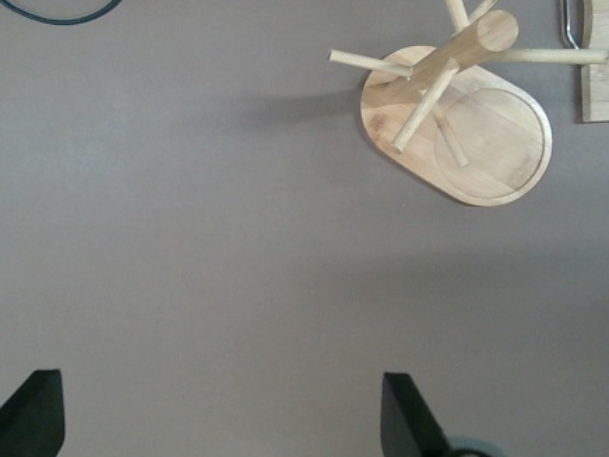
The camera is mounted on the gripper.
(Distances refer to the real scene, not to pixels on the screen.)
Straight-line distance, the spot at pixel x=408, y=270 to the spot at pixel x=409, y=172: 11.1 cm.
In terms of distance to the camera, between the spot at pixel x=489, y=55 and the spot at pixel x=118, y=183 the larger belongs to the spot at pixel x=118, y=183.
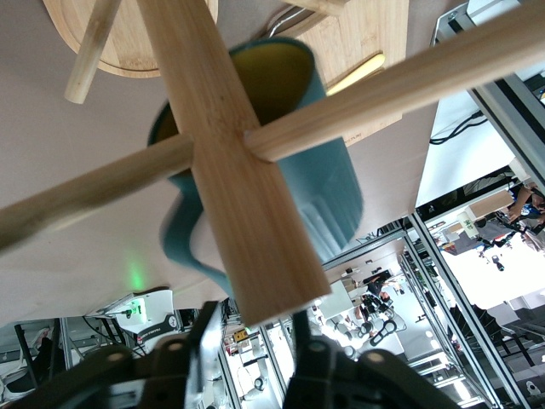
Straight-line distance, the spot at pixel x=410, y=377 to the spot at pixel x=341, y=394: 2.3 cm.
In terms of distance to the camera, between the spot at pixel x=82, y=61 and the spot at pixel x=169, y=371 the larger belongs to the spot at pixel x=82, y=61.
